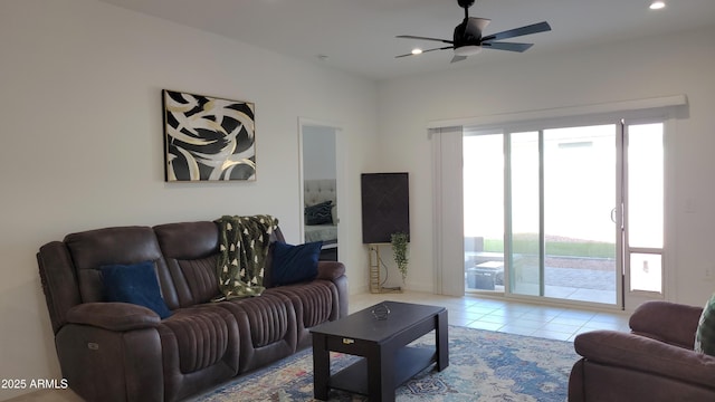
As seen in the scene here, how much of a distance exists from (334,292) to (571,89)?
3301mm

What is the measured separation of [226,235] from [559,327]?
3.07 metres

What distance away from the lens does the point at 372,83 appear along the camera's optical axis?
6.68m

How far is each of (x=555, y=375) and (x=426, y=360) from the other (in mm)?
873

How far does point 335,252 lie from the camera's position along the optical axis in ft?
24.2

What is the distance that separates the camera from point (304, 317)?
158 inches

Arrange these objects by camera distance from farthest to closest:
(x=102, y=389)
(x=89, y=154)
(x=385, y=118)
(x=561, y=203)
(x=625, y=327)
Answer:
(x=385, y=118), (x=561, y=203), (x=625, y=327), (x=89, y=154), (x=102, y=389)

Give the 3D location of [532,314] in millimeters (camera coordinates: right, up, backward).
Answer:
(1764, -1144, -5176)

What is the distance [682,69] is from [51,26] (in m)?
5.32

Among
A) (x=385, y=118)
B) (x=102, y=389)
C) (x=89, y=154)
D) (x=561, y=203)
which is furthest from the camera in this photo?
(x=385, y=118)

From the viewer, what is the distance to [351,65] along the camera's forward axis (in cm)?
584

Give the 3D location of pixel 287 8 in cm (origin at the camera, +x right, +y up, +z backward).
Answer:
(-54, 149, -396)

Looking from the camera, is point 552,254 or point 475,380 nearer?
point 475,380

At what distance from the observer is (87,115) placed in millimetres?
3691

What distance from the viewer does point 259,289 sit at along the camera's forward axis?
13.3ft

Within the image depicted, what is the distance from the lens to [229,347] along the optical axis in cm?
338

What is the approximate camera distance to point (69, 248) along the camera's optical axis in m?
3.34

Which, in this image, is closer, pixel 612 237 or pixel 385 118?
pixel 612 237

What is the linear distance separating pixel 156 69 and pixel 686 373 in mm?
4002

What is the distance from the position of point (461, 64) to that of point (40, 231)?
4476 mm

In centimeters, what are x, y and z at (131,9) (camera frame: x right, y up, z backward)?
(-173, 147, -392)

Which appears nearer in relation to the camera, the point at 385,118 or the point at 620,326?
the point at 620,326

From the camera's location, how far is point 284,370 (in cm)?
368
